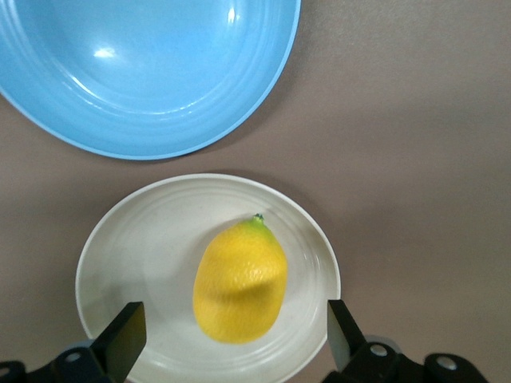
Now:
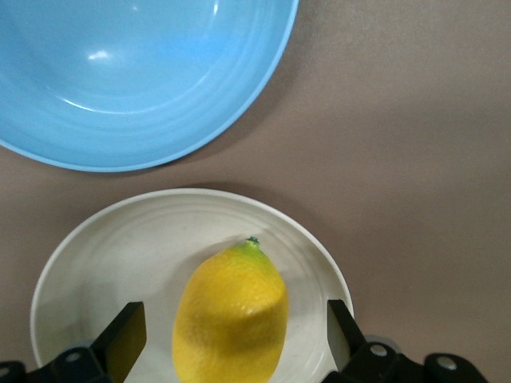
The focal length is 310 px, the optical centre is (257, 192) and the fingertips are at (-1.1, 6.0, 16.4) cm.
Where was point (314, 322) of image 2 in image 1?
[308, 289]
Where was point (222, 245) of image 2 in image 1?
[232, 221]
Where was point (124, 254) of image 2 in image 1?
[150, 230]
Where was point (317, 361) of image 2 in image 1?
[310, 320]
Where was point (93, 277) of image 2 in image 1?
[124, 249]
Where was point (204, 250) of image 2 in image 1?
[217, 226]
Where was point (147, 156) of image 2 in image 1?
[170, 148]
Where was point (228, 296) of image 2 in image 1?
[238, 261]
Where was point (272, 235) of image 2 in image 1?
[274, 214]
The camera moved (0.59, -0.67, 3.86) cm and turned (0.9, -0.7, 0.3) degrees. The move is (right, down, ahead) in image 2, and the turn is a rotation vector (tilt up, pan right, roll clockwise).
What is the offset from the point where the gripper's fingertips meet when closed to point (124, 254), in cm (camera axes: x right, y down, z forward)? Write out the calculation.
Match in image 1: (150, 230)
Lens distortion: small
Without the rotation = (150, 230) rotated by (-0.9, 0.7, -0.3) degrees = (154, 235)
Disparity in x = 154 - 124 = 30 px
Pixels from centre = 154 - 257 = -103 px
Depth = (focal length · move right - pixels from centre · move ahead) / disparity = (310 · 0.59 - (-103) · 3.86) / 30 = (182.9 - (-397.58)) / 30 = 580.48 / 30 = 19.3 cm
Right of the camera = (x - centre x) · depth / focal length = (124 - 257) · 19.3 / 310 = -8.3 cm
Down from the camera = (y - centre y) · depth / focal length = (254 - 192) · 19.3 / 310 = 3.9 cm
Offset = (right, down, depth) - fingertips = (-8.3, 3.9, 19.3) - (-1.1, 6.0, 16.4) = (-7.2, -2.1, 2.9) cm
If I closed now, would that point be between the fingertips? no
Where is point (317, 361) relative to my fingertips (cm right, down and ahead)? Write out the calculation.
Match in image 1: (310, 320)
Lens distortion: small
Without the rotation = (310, 320) rotated by (-0.9, 0.7, -0.3) degrees = (315, 326)
Disparity in y = 326 - 361 = -35 px
Pixels from centre = 326 - 192 = 134 px
Depth = (focal length · move down - pixels from centre · move ahead) / disparity = (310 · (-0.67) - 134 · 3.86) / (-35) = (-207.7 - 517.24) / (-35) = -724.94 / (-35) = 20.7 cm
Right of the camera = (x - centre x) · depth / focal length = (317 - 257) · 20.7 / 310 = 4.0 cm
Down from the camera = (y - centre y) · depth / focal length = (361 - 192) · 20.7 / 310 = 11.3 cm
Offset = (right, down, depth) - fingertips = (4.0, 11.3, 20.7) - (-1.1, 6.0, 16.4) = (5.1, 5.3, 4.3) cm
If I closed now, would that point be between the fingertips? no
